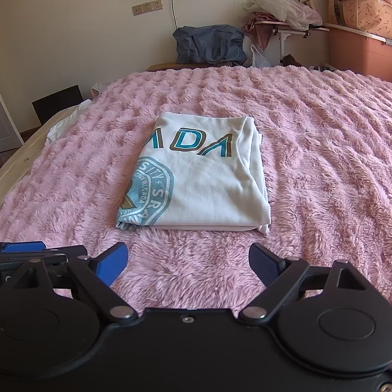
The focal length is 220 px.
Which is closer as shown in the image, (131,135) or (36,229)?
(36,229)

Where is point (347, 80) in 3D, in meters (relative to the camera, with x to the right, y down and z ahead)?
(0.663, -0.498, 0.712)

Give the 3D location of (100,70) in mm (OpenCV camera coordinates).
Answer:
(-866, -1148, 1685)

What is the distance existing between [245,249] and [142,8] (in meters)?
1.952

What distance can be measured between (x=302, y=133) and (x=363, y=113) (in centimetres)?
26.2

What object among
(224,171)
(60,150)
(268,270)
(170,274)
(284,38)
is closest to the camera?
(268,270)

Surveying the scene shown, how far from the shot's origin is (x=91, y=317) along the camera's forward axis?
49mm

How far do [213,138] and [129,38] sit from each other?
1707 millimetres

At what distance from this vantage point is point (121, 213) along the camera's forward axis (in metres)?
0.340

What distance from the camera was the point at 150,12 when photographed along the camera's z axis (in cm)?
133.5

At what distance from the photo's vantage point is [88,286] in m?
0.062

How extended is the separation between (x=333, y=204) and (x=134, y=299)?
0.334 meters

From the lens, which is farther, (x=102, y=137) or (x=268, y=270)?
(x=102, y=137)

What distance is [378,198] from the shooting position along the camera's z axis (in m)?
0.291

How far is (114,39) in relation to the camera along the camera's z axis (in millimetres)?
1494

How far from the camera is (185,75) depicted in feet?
2.889

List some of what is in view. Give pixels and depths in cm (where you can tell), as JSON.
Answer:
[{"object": "dark bag", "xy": [208, 45], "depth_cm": 134.1}, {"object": "pink storage box", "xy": [365, 51]}]

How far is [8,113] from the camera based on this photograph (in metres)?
1.792
